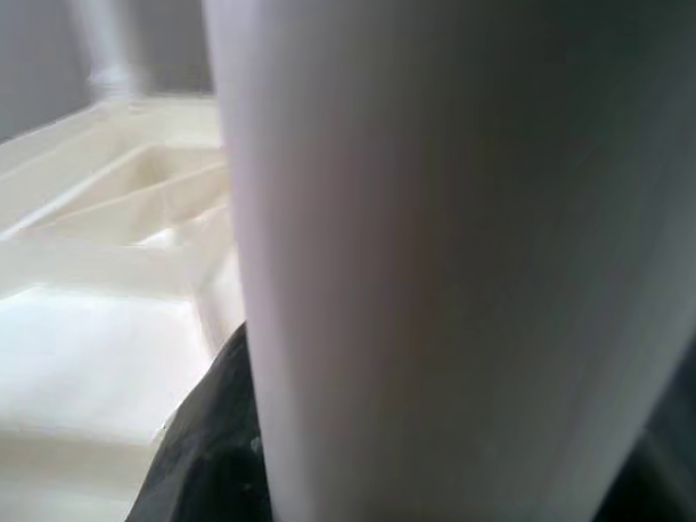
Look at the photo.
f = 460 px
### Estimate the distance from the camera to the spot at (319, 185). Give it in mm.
50

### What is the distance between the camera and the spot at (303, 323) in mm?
61

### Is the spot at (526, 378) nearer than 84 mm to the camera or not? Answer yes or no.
Yes.

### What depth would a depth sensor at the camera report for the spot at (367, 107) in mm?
48

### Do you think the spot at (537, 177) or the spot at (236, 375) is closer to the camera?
spot at (537, 177)

